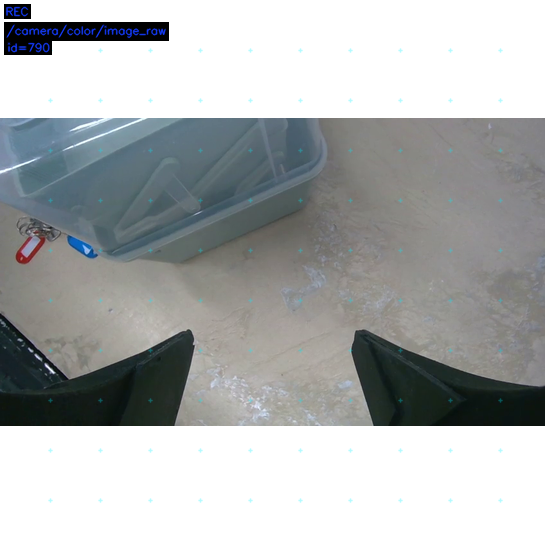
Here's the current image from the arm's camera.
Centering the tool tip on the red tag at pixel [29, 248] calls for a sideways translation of 331 mm to the left.
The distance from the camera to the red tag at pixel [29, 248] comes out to 369 mm.
